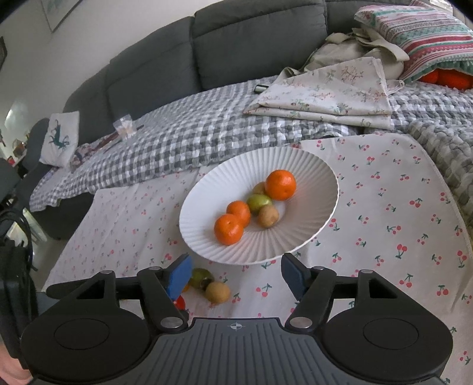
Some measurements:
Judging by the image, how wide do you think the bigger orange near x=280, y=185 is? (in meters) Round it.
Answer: 0.04 meters
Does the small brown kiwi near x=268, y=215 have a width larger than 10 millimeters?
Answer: Yes
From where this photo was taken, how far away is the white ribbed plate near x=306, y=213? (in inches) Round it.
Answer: 10 inches
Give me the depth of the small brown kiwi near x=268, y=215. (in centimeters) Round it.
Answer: 27 centimeters
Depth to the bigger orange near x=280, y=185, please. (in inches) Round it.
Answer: 11 inches
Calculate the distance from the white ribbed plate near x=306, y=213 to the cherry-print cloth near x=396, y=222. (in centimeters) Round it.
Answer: 11 centimeters
